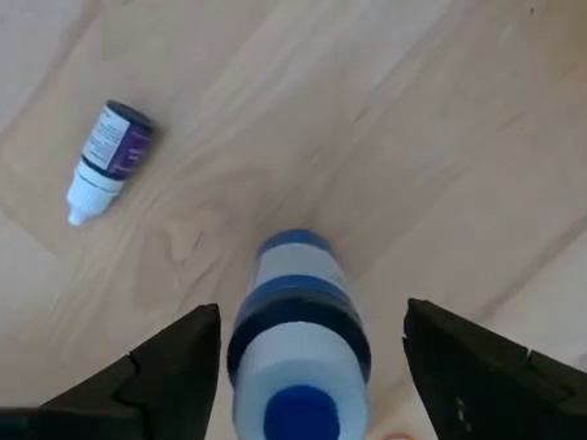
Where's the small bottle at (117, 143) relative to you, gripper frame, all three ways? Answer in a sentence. The displacement from the fingertips to the small bottle at (117, 143) in the end-effector frame is 6.6 cm to the left, 3.5 cm up and 5.9 cm forward.
